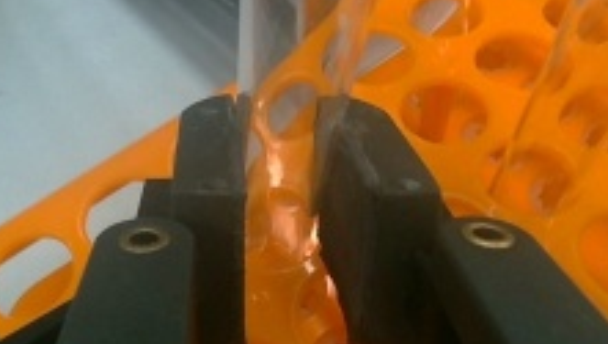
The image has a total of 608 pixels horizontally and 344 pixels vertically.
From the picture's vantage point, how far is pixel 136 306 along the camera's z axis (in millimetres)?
62

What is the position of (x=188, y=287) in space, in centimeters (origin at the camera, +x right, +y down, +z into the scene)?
(-1.3, 1.3, 6.5)

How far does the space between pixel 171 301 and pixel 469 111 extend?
92mm

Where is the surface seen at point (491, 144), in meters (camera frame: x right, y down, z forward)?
(0.038, -0.006, 0.126)

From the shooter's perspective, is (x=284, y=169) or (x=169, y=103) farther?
(x=169, y=103)

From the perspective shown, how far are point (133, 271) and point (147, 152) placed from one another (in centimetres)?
6.6

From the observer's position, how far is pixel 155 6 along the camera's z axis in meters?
0.238

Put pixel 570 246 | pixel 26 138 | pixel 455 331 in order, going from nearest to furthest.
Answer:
pixel 455 331, pixel 570 246, pixel 26 138

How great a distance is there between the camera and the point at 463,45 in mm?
143

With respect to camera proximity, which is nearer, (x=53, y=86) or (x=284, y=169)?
(x=284, y=169)

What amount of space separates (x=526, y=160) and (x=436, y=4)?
0.164 ft

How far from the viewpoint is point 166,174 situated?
0.127 meters

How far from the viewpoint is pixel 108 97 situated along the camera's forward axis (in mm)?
211

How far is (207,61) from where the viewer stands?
21.8 cm

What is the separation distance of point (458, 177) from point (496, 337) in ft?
0.207

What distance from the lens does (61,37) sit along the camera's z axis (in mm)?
232

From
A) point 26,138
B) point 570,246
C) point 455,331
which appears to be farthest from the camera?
point 26,138

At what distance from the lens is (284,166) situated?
0.292 feet

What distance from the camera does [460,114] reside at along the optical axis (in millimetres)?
136

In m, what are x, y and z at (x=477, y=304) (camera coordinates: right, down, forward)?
(0.018, 0.014, 0.066)

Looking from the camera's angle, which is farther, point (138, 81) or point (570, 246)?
point (138, 81)

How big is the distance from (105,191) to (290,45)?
2.74 inches

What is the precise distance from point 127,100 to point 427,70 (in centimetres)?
11.5
